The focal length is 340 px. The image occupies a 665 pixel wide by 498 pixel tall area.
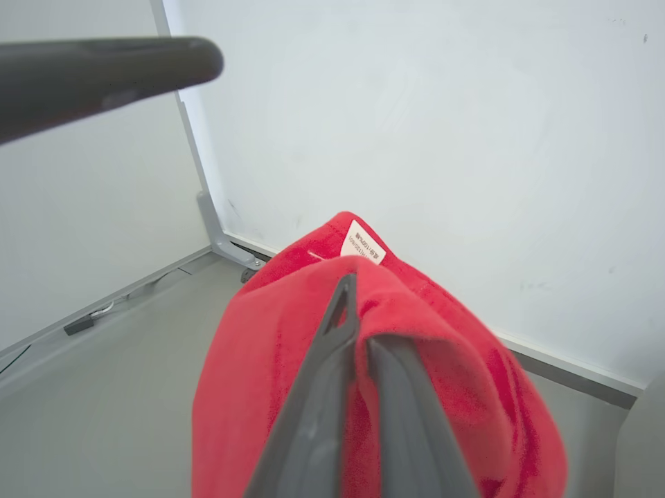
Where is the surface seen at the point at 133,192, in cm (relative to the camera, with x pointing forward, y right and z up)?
(71.5, -38.4, 10.9)

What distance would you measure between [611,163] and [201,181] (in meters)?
0.76

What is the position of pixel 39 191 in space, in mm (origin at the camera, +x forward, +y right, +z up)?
(606, -475, 93)

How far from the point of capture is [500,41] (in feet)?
1.20

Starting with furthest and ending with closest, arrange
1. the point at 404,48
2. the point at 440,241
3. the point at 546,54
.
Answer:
the point at 440,241
the point at 404,48
the point at 546,54

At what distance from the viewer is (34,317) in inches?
25.67

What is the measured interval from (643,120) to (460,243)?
10.23 inches

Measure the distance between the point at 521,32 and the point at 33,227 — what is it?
77.0 cm

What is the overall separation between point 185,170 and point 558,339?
78.7 cm

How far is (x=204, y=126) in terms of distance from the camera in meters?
0.76

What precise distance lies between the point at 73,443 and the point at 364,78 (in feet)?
2.25

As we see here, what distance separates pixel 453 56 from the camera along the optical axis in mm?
405

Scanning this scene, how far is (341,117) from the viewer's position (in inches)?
21.48

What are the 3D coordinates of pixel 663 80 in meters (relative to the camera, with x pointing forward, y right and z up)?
(0.287, 0.316, 0.165)

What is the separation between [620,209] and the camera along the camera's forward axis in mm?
352

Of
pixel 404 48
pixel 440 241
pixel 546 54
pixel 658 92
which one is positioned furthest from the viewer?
pixel 440 241

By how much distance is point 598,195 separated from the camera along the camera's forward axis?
0.36 metres

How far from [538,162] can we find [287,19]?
0.41 metres

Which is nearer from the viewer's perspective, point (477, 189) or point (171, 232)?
point (477, 189)

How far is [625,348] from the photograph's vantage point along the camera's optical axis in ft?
1.35

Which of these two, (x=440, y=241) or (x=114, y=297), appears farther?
(x=114, y=297)

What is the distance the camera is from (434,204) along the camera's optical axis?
1.653 ft
